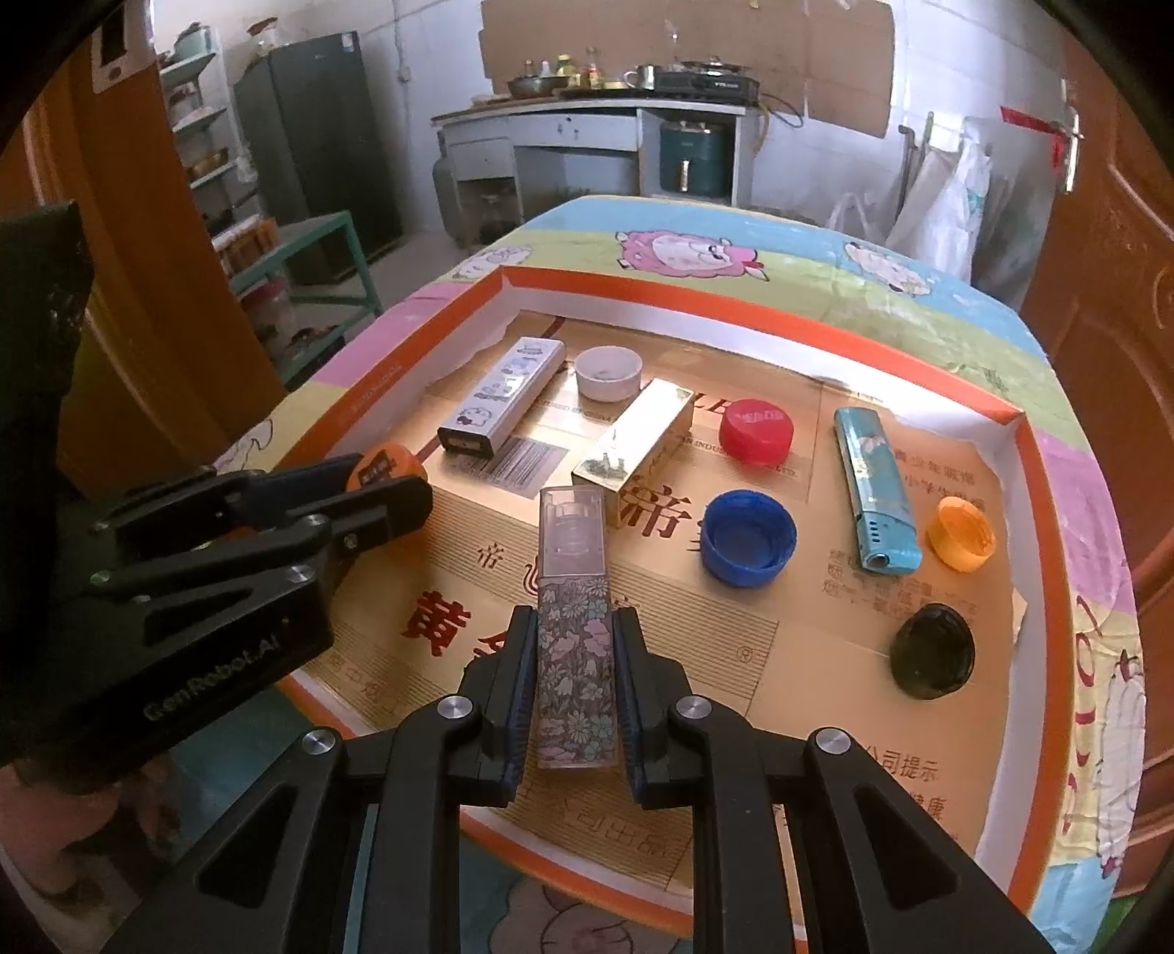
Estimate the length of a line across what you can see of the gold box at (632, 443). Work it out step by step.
Physical size ≈ 2.1 cm
Edge pixels: (611, 425), (658, 465)
Size in the image = √((658 − 611)² + (465 − 425)²) = 62 px
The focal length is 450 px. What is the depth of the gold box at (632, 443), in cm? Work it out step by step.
Distance from the camera = focal length × physical size ÷ size in the image = 450 × 2.1 ÷ 62 = 15.2 cm
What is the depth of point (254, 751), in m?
0.112
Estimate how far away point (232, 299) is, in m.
0.185
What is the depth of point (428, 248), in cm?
212.0
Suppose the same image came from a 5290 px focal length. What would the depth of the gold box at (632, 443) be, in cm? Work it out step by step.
Distance from the camera = focal length × physical size ÷ size in the image = 5290 × 2.1 ÷ 62 = 179.2 cm
